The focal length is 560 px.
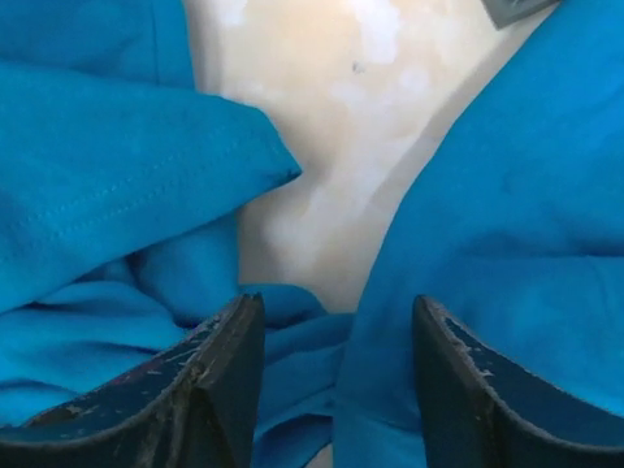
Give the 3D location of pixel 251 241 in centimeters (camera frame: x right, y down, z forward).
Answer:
(-1.9, 0.2, 17.8)

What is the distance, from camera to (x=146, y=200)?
0.15 m

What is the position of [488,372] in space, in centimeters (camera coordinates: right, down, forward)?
(2.9, 2.2, 9.0)

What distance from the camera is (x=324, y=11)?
0.18 m

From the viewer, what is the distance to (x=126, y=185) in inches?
5.98

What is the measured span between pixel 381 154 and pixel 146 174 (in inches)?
2.80

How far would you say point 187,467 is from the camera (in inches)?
3.08

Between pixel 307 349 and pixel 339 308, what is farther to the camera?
pixel 339 308

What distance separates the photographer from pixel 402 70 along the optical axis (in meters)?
0.18

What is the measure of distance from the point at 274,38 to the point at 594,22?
9.7 centimetres

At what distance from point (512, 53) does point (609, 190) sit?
5.3 cm

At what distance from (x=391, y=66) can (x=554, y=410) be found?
0.425 feet

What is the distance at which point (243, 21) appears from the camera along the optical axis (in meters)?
0.18

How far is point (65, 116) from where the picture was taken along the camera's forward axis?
0.485 feet

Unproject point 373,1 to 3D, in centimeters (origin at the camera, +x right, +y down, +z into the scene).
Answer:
(2.0, -7.4, 17.7)

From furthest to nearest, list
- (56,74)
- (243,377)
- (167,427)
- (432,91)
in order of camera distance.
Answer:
(432,91)
(56,74)
(243,377)
(167,427)

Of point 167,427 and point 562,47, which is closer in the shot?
point 167,427

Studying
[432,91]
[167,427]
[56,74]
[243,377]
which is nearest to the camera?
[167,427]

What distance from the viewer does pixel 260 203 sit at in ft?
0.58

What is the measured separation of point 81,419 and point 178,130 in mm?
96

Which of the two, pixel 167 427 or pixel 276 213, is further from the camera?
pixel 276 213

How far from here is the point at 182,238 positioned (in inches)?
6.26

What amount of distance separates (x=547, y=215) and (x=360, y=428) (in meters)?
0.08
